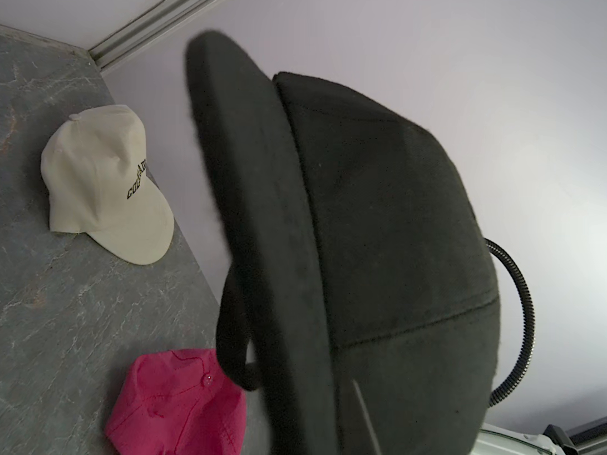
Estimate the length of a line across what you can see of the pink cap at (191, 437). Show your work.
True span ~ 15.3 cm
Edges: (108, 437), (243, 437)
Apparent span = 243 - 108 = 135 px
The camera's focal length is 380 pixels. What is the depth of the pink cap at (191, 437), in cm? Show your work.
Distance from the camera = focal length * true span / apparent span = 380 * 15.3 / 135 = 43.1 cm
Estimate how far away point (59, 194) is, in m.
0.429
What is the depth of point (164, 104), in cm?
69.0
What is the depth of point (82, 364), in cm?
38.8
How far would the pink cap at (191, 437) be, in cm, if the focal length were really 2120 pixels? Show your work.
Distance from the camera = focal length * true span / apparent span = 2120 * 15.3 / 135 = 240.3 cm
